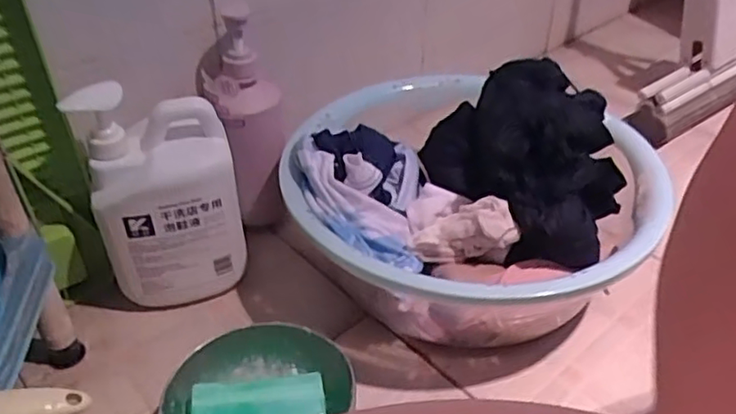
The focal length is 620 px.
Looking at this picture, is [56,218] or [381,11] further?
[381,11]

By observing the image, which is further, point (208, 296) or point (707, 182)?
point (208, 296)

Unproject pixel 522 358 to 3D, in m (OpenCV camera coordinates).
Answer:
(0.151, 0.148, 0.609)

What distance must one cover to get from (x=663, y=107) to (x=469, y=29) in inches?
13.67

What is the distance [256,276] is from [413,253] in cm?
20.2

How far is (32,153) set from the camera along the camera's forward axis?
0.584 metres

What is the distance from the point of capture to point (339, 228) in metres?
0.578

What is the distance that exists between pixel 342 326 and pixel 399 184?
0.165 meters

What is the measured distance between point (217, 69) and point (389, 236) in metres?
0.275

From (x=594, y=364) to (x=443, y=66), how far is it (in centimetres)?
68.6

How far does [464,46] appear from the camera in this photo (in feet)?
3.631

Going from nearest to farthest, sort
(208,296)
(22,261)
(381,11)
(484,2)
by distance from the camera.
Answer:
1. (22,261)
2. (208,296)
3. (381,11)
4. (484,2)

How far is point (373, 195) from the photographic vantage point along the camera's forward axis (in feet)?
2.020

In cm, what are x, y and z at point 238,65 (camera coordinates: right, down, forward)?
(-13.5, -14.7, 65.1)

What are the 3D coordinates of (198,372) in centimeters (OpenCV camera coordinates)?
(-14.1, 13.8, 52.1)

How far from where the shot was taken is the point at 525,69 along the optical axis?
0.686 m

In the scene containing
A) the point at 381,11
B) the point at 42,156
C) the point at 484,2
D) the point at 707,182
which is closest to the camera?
the point at 707,182

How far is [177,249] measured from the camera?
61.7 centimetres

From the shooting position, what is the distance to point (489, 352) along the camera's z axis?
1.996 feet

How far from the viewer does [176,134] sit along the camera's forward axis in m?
0.629

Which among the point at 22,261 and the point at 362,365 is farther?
the point at 362,365

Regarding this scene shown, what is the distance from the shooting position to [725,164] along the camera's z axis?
275mm

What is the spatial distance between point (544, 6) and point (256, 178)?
0.747 meters
